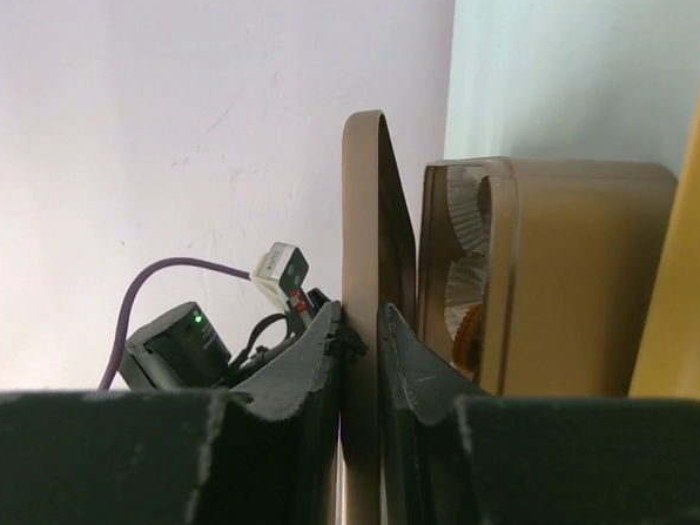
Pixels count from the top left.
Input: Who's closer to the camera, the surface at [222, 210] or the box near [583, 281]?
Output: box near [583, 281]
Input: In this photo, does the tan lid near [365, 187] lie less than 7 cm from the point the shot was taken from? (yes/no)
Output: No
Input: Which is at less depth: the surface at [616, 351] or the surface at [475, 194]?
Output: surface at [616, 351]
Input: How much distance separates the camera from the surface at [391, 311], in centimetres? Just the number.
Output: 13.1
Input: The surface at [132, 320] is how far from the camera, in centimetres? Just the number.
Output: 70.5
